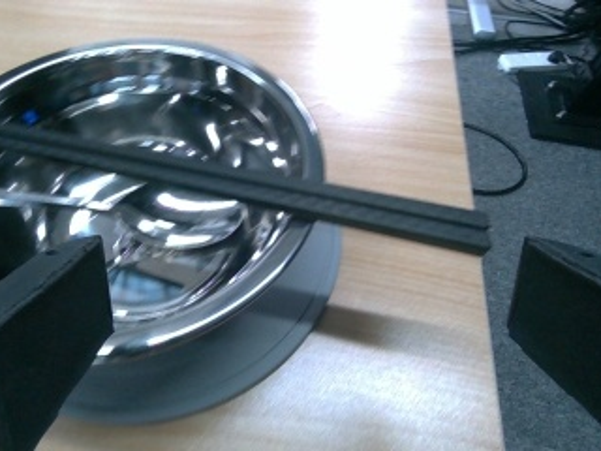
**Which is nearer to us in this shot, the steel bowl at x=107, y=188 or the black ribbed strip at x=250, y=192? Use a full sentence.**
Comparing how far the steel bowl at x=107, y=188 and the black ribbed strip at x=250, y=192 are from the camera, the nearer is the black ribbed strip.

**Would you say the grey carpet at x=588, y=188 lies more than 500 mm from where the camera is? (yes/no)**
Yes

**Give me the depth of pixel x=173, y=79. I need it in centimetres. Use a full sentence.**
The distance from the camera to pixel x=173, y=79 is 17.4 cm.

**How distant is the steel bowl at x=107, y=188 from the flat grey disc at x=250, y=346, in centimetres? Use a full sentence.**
Taking depth into account, the flat grey disc at x=250, y=346 and the steel bowl at x=107, y=188 are 9.0 cm apart.

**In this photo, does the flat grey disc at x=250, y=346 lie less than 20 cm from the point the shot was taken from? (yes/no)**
Yes

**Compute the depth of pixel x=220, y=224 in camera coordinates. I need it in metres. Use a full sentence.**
The distance between the lens and pixel x=220, y=224 is 0.161 m.

